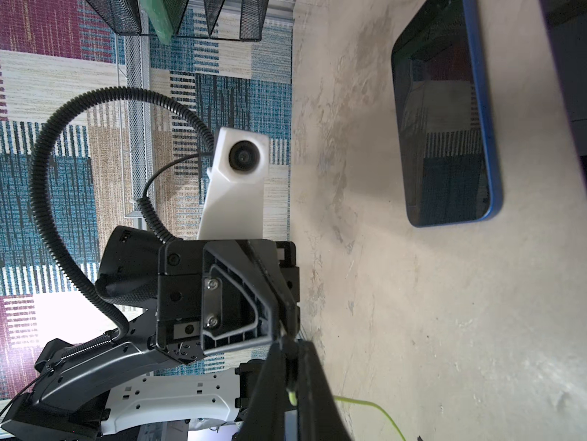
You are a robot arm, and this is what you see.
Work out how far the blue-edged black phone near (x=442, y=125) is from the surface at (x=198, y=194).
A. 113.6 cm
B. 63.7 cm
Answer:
B
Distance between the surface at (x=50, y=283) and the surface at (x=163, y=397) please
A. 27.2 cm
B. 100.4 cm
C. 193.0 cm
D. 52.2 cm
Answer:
D
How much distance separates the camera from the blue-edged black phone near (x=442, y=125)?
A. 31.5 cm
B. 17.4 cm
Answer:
B
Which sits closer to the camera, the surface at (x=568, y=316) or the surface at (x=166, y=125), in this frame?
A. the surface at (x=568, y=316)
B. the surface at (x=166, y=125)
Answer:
A
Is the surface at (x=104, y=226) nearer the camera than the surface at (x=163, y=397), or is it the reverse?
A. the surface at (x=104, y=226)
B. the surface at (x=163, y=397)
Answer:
B
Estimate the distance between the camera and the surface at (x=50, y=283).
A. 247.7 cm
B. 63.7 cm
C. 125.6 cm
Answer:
B
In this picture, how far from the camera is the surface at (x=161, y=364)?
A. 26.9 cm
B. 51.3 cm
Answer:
A
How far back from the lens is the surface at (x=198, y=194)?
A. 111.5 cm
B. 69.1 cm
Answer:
B
